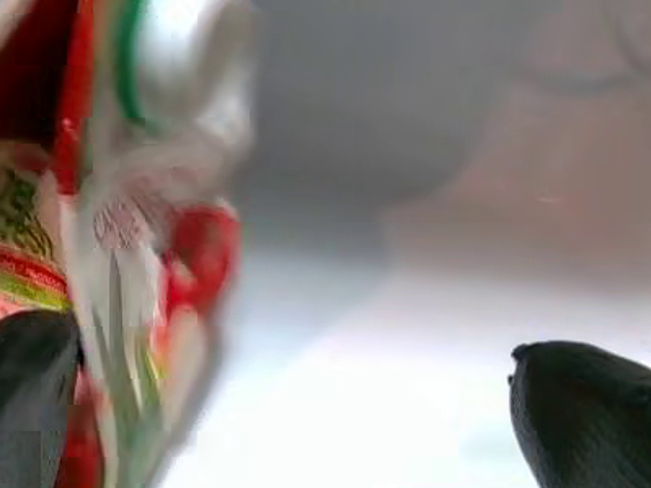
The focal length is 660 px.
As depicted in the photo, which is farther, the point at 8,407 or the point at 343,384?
the point at 343,384

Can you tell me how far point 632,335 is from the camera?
0.987 ft

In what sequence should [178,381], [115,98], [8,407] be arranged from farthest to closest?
[178,381]
[115,98]
[8,407]

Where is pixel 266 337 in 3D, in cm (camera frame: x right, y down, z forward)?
(-1.9, 2.9, 20.4)

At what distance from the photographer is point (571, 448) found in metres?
0.088

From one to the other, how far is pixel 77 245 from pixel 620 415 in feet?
0.249

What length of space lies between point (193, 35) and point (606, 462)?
8.0 centimetres

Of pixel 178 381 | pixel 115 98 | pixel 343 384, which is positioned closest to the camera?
pixel 115 98

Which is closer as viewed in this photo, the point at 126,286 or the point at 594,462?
the point at 594,462

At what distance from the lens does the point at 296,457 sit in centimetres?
16.7

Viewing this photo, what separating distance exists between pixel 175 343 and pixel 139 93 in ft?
0.202

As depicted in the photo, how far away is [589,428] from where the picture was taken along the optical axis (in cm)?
8.3

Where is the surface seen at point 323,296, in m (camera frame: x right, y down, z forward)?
(-0.001, 0.019, 0.236)

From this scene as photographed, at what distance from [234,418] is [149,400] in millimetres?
44

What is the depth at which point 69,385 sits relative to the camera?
0.302 feet

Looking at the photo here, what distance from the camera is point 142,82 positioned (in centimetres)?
9.9

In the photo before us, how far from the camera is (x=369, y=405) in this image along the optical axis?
7.65 inches

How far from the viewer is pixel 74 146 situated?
0.092m

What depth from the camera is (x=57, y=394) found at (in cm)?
8.4

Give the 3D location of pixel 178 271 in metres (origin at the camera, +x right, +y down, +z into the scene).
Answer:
(-0.033, 0.006, 0.142)

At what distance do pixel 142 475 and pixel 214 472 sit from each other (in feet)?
0.080

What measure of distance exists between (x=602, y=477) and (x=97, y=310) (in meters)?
0.076
